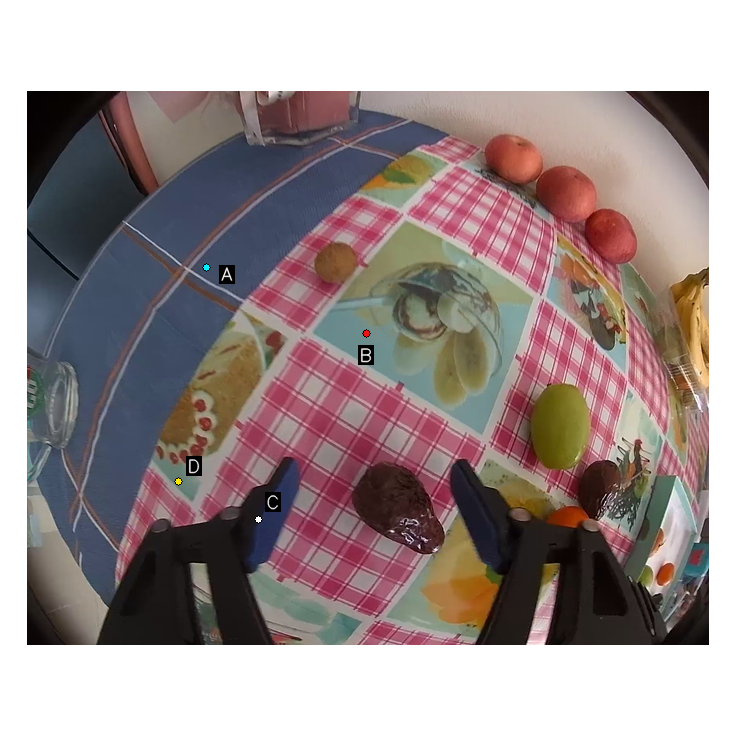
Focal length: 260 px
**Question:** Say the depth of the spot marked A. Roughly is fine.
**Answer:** 147 mm

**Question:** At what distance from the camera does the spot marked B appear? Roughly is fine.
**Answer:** 145 mm

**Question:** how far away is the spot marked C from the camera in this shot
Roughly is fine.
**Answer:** 68 mm

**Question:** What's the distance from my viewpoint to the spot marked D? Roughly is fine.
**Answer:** 117 mm

